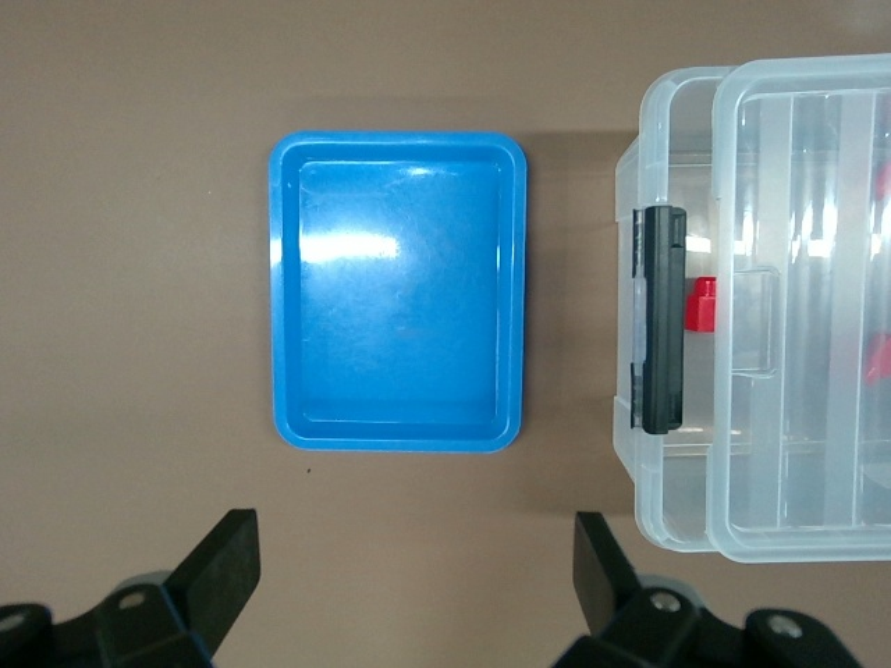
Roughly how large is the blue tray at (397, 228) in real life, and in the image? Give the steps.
True span: about 32.7 cm
Edge pixels: (398, 132), (398, 450)
Span in pixels = 450 - 132 = 318 px
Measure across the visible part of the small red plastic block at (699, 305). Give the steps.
True span: about 5.8 cm
Edge pixels: (699, 332), (701, 277)
Span in pixels = sqrt((701 - 699)^2 + (332 - 277)^2) = 55 px
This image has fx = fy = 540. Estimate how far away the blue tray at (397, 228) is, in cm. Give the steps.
Depth = focal length * true span / span in pixels = 540 * 32.7 / 318 = 55.5 cm
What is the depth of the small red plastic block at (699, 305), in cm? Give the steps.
Depth = focal length * true span / span in pixels = 540 * 5.8 / 55 = 56.9 cm
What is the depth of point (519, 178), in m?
0.546
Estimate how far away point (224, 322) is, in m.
0.592
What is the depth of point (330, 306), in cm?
58.9
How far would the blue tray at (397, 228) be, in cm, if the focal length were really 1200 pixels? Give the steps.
Depth = focal length * true span / span in pixels = 1200 * 32.7 / 318 = 123.4 cm
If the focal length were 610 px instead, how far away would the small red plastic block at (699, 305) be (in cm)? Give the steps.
Depth = focal length * true span / span in pixels = 610 * 5.8 / 55 = 64.3 cm
